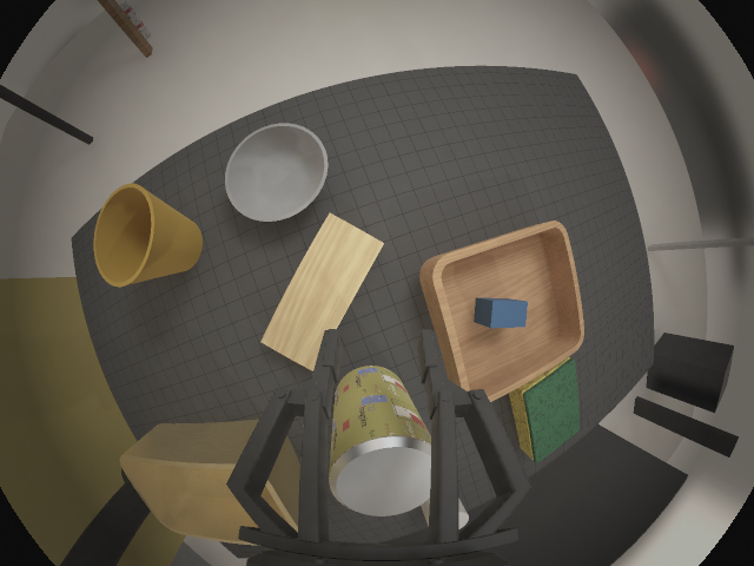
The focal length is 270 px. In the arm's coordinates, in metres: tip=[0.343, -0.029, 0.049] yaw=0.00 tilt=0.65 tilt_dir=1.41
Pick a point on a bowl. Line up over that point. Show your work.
Bowl: at (276, 172)
Where the gripper would land if it went straight down: (367, 315)
Gap right in the picture ≈ -0.086 m
Gap up in the picture ≈ 0.129 m
Picture right, in the arm's axes = (cos(yaw), sin(yaw)) = (cos(0.00), sin(0.00)) = (1.000, 0.000)
Picture up, in the arm's axes = (-sin(yaw), cos(yaw)) = (0.000, 1.000)
Move = gap right × picture right + gap up × picture up = -0.086 × (1.000, 0.000) + 0.129 × (0.000, 1.000) = (-0.086, 0.129) m
Target = tip + move = (0.343, -0.029) + (-0.086, 0.129) = (0.257, 0.100) m
Length of the move = √((-0.086)² + 0.129²) = 0.155 m
Already lined up (within 0.02 m)? 0.155 ≥ 0.02, so no
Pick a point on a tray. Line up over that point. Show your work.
Tray: at (506, 277)
Where the gripper would land if it went straight down: (367, 315)
Gap right in the picture ≈ 0.138 m
Gap up in the picture ≈ 0.035 m
Picture right, in the arm's axes = (cos(yaw), sin(yaw)) = (cos(0.00), sin(0.00)) = (1.000, 0.000)
Picture up, in the arm's axes = (-sin(yaw), cos(yaw)) = (0.000, 1.000)
Move = gap right × picture right + gap up × picture up = 0.138 × (1.000, 0.000) + 0.035 × (0.000, 1.000) = (0.138, 0.035) m
Target = tip + move = (0.343, -0.029) + (0.138, 0.035) = (0.481, 0.006) m
Length of the move = √(0.138² + 0.035²) = 0.142 m
Already lined up (within 0.02 m)? 0.142 ≥ 0.02, so no
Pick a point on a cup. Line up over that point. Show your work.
Cup: at (132, 238)
Where the gripper would land if it went straight down: (367, 315)
Gap right in the picture ≈ -0.215 m
Gap up in the picture ≈ 0.068 m
Picture right, in the arm's axes = (cos(yaw), sin(yaw)) = (cos(0.00), sin(0.00)) = (1.000, 0.000)
Picture up, in the arm's axes = (-sin(yaw), cos(yaw)) = (0.000, 1.000)
Move = gap right × picture right + gap up × picture up = -0.215 × (1.000, 0.000) + 0.068 × (0.000, 1.000) = (-0.215, 0.068) m
Target = tip + move = (0.343, -0.029) + (-0.215, 0.068) = (0.128, 0.039) m
Length of the move = √((-0.215)² + 0.068²) = 0.225 m
Already lined up (within 0.02 m)? 0.225 ≥ 0.02, so no
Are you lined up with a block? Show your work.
Block: at (321, 290)
Where the gripper would land if it went straight down: (367, 315)
Gap right in the picture ≈ -0.039 m
Gap up in the picture ≈ 0.023 m
Picture right, in the arm's axes = (cos(yaw), sin(yaw)) = (cos(0.00), sin(0.00)) = (1.000, 0.000)
Picture up, in the arm's axes = (-sin(yaw), cos(yaw)) = (0.000, 1.000)
Move = gap right × picture right + gap up × picture up = -0.039 × (1.000, 0.000) + 0.023 × (0.000, 1.000) = (-0.039, 0.023) m
Target = tip + move = (0.343, -0.029) + (-0.039, 0.023) = (0.304, -0.006) m
Length of the move = √((-0.039)² + 0.023²) = 0.045 m
Lined up (within 0.02 m)? 0.045 ≥ 0.02, so no
